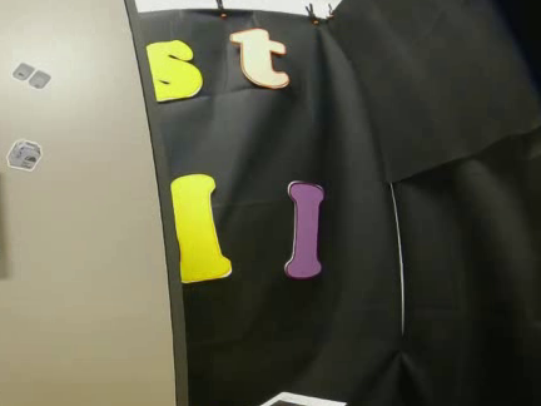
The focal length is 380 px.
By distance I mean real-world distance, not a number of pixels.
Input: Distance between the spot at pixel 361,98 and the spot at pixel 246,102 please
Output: Approximately 43.0 cm
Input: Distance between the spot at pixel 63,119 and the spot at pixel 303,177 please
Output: Approximately 72.1 cm
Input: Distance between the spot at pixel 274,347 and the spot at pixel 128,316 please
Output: Approximately 65.5 cm
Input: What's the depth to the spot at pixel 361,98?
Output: Approximately 117.0 cm
